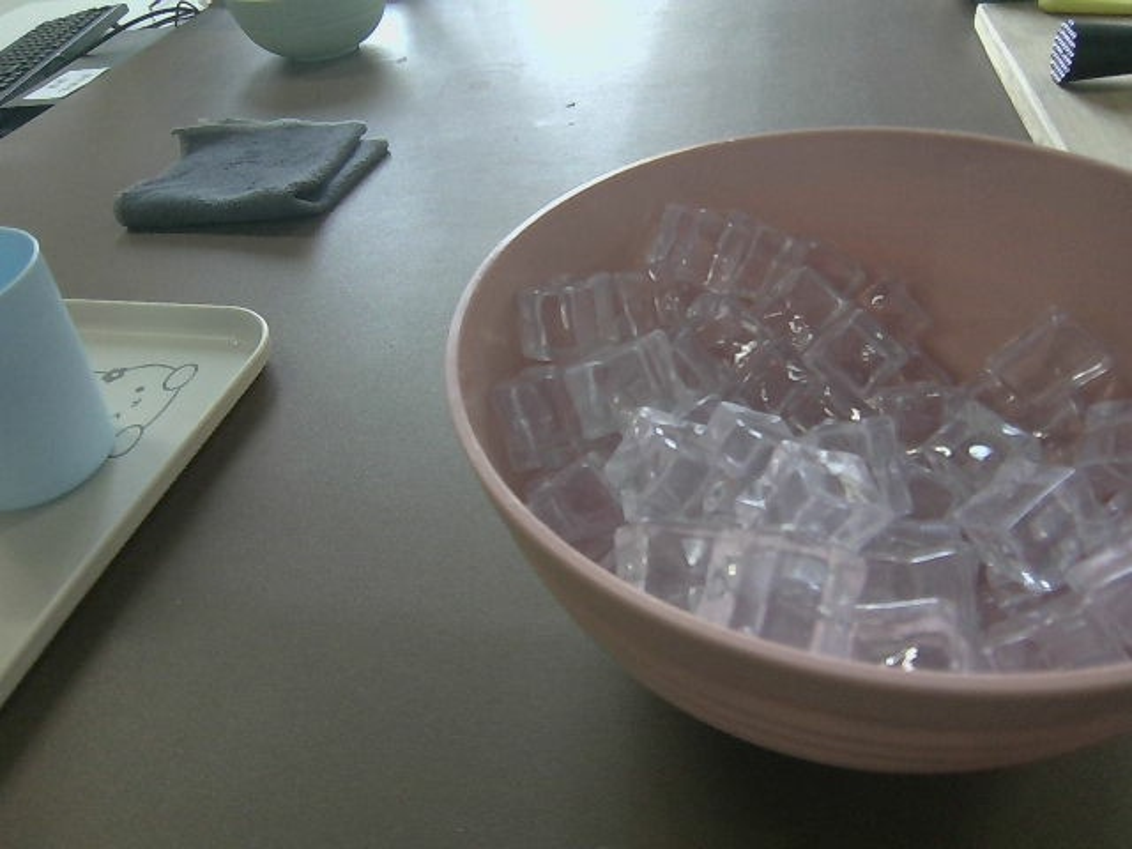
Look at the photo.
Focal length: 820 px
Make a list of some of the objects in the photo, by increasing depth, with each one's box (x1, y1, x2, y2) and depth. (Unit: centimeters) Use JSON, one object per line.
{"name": "clear plastic ice cube", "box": [821, 598, 975, 672], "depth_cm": 14.5}
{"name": "clear plastic ice cube", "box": [695, 532, 861, 649], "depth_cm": 15.0}
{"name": "clear plastic ice cube", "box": [982, 594, 1128, 672], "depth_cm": 15.9}
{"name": "clear plastic ice cube", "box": [614, 522, 743, 610], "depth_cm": 16.3}
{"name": "clear plastic ice cube", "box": [736, 440, 893, 550], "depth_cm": 17.2}
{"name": "clear plastic ice cube", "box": [955, 460, 1107, 593], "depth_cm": 19.0}
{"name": "clear plastic ice cube", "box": [525, 453, 624, 561], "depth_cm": 20.2}
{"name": "clear plastic ice cube", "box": [562, 329, 688, 439], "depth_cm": 21.6}
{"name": "clear plastic ice cube", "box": [490, 366, 584, 470], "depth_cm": 21.6}
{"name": "clear plastic ice cube", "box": [920, 400, 1042, 492], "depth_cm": 21.9}
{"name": "clear plastic ice cube", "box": [801, 310, 909, 400], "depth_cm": 25.1}
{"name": "pink bowl", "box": [446, 129, 1132, 773], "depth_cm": 25.3}
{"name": "clear plastic ice cube", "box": [753, 267, 847, 350], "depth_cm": 25.9}
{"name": "light blue cup", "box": [0, 226, 113, 511], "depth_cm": 29.8}
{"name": "white tray", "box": [0, 301, 269, 704], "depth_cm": 36.6}
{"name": "wooden cutting board", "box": [975, 4, 1132, 168], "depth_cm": 42.4}
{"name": "gray cloth", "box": [113, 119, 387, 230], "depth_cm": 51.1}
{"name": "black keyboard", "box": [0, 4, 129, 104], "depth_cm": 101.6}

